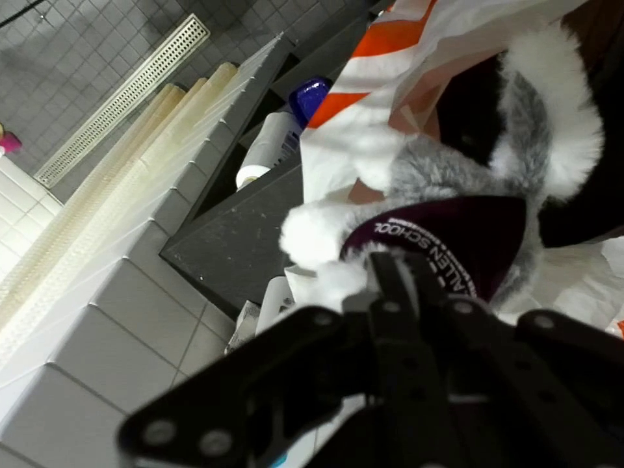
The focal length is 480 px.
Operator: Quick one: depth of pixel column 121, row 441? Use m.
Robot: 0.079 m
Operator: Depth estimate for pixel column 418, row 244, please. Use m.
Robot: 0.170 m
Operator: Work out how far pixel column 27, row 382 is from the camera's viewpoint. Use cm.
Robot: 41.8 cm
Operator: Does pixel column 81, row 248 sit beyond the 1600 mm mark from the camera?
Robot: no
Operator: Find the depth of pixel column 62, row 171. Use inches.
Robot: 67.6 in
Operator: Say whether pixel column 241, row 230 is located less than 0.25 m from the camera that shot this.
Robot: no
